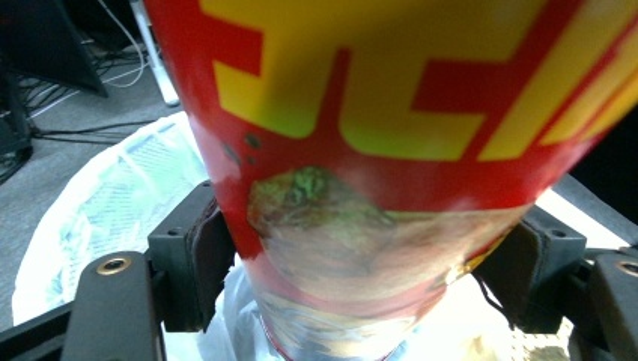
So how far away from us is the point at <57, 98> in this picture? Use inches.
65.4 in
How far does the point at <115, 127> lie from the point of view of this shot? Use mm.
1548 mm
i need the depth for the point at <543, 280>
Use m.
0.072 m
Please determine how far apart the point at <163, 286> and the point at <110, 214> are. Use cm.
19.8 cm
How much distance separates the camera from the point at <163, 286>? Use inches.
2.7 in
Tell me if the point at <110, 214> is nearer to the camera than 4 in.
no
